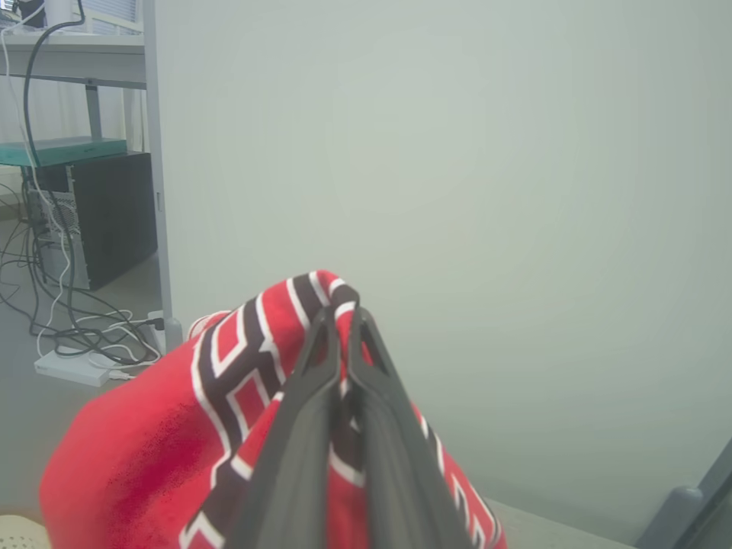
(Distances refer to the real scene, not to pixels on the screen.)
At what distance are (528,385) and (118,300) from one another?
1410 millimetres

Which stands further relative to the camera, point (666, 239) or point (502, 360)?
point (502, 360)

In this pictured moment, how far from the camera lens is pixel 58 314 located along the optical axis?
1.181 meters

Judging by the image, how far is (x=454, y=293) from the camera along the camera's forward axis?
569 mm

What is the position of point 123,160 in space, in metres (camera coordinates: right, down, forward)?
(-0.961, -0.454, 1.443)

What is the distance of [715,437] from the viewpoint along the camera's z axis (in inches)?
20.01

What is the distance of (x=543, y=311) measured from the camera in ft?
1.750

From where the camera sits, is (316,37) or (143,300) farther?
(143,300)

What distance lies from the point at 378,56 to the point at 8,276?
1.698 meters

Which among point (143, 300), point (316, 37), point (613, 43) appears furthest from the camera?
point (143, 300)

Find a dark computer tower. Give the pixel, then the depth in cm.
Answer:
(106, 213), 139.3 cm

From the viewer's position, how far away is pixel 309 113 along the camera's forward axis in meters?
0.555

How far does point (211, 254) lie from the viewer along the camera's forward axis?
2.286ft

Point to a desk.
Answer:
(14, 54)

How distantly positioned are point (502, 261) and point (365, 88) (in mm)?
304

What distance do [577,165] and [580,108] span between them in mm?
64

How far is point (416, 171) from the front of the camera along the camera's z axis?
0.532 metres

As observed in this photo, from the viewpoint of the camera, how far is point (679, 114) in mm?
421

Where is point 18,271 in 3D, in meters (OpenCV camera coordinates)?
(-1.407, -0.017, 1.418)

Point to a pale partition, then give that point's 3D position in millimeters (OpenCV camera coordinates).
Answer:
[472,152], at (139, -159, 501)
